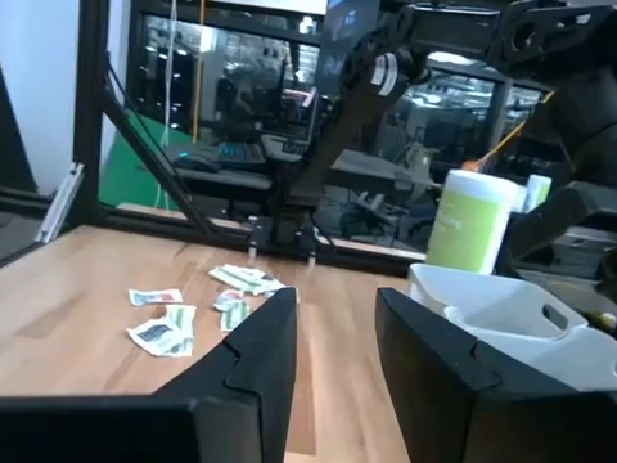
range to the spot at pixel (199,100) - 3.97 m.
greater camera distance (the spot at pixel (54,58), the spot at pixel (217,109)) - The spot at pixel (217,109).
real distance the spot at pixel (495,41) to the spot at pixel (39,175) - 3.75 m.
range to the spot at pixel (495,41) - 0.33 m.
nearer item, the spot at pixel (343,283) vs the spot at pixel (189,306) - The spot at pixel (189,306).
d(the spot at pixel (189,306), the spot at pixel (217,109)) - 3.75 m.
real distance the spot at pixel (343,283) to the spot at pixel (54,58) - 3.41 m.
